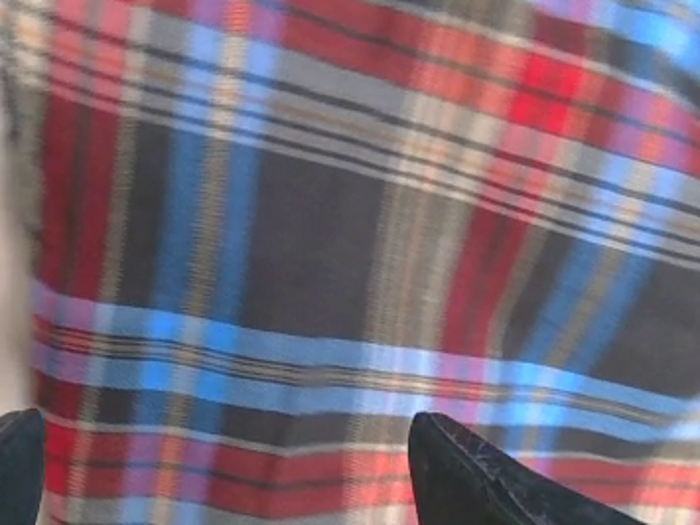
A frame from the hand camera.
What distance is the point at (109, 512) from the camera at? Report lengths in cm.
Looks like 18.6 centimeters.
Does the point at (618, 275) sit beyond the 48 centimeters mark from the camera? (Y/N)
N
checking depth order, the point at (213, 500) or the point at (476, 464) nearer the camera?
The closer one is the point at (476, 464).
Along the viewing direction, how far away is the point at (661, 164)? Report lengths in cm.
22.6 centimeters, roughly.
Could you estimate how far the point at (302, 77) is from the camera? Report lengths in cm.
Around 18.9 centimeters.
Distance of the point at (346, 283) from the lens? Report lengths in cm.
About 20.3 centimeters.
